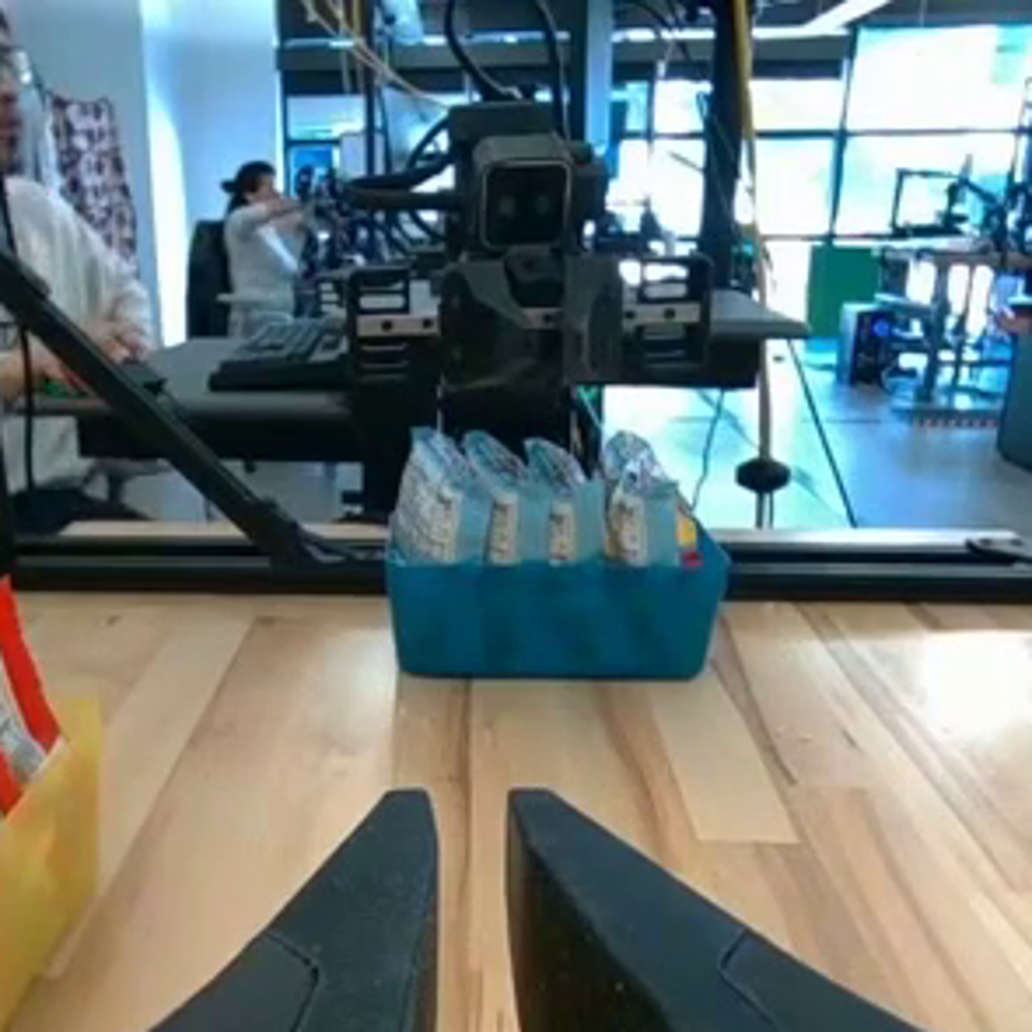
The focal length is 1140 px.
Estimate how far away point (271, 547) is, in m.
0.762
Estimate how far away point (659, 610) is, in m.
0.597
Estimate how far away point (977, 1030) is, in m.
0.347
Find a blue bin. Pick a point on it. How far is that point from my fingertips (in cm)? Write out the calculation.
Where the fingertips would meet: pixel (485, 830), depth: about 10.9 cm
Blue bin: pixel (603, 617), depth: about 60.2 cm
Forward = object depth - fingertip depth = 60.2 - 10.9 = 49.3 cm
Right of the fingertips: about 11.0 cm
Down from the fingertips: about -2.9 cm
Total distance = sqrt(forward^2 + right^2 + down^2) = sqrt(49.3^2 + 11.0^2 + (-2.9)^2) = 50.6 cm
